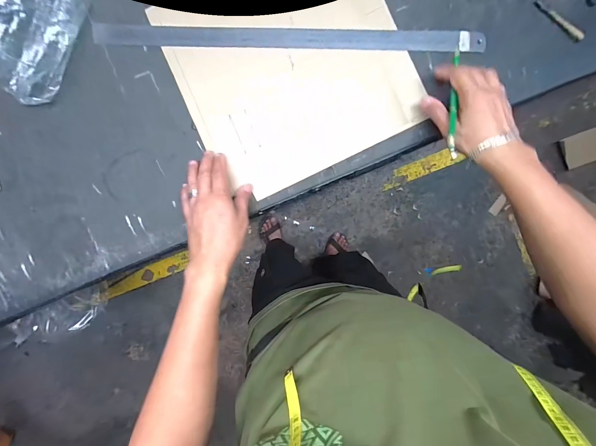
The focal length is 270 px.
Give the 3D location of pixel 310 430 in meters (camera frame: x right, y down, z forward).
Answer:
(0.011, 0.186, 0.244)

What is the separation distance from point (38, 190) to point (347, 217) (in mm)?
1119

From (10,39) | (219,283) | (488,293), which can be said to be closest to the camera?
(219,283)

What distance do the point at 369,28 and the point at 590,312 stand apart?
0.479 metres

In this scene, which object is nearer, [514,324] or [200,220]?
[200,220]

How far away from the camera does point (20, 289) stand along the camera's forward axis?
433 mm

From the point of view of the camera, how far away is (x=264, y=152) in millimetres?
435

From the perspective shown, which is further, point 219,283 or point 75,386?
point 75,386

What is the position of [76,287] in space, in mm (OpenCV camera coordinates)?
(-354, 104, 437)

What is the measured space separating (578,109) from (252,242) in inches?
70.90

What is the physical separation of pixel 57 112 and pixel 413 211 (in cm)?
132.8

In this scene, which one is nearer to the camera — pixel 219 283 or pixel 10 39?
pixel 219 283

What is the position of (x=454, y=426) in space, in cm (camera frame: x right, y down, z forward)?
(12.3, 16.1, 21.5)

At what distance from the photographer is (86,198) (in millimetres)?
437

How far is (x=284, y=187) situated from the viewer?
1.444 ft

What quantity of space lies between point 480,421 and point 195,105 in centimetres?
51.1

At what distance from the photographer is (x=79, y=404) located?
144.7 centimetres

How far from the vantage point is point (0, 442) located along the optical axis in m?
1.301

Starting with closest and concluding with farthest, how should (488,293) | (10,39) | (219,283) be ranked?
(219,283) → (10,39) → (488,293)

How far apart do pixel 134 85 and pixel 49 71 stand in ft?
0.394

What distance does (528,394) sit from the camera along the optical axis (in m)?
0.249

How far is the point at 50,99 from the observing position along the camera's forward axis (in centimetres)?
40.5

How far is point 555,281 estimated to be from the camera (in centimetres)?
31.1
